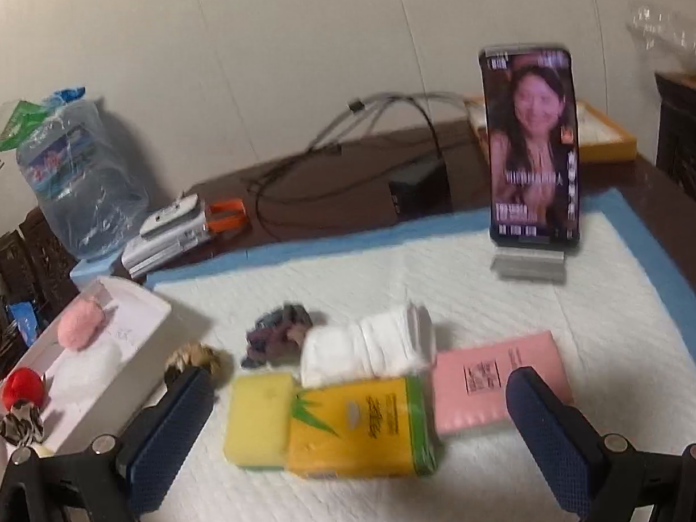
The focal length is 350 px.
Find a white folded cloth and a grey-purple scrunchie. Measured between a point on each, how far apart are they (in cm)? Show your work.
White folded cloth: pixel (366, 352), depth ≈ 18.5 cm
Grey-purple scrunchie: pixel (277, 328), depth ≈ 23.7 cm
Offset across the image ≈ 6.1 cm
Depth offset = 23.7 - 18.5 = 5.2 cm
Distance = sqrt(offset across the image^2 + depth offset^2) = sqrt(6.1^2 + 5.2^2) = 8.0 cm
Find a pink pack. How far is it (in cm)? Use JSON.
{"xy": [495, 386], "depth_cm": 15.9}
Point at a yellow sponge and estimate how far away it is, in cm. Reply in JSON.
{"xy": [257, 419], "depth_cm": 18.0}
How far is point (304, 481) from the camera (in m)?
0.171
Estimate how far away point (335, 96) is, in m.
0.638
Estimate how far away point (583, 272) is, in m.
0.231
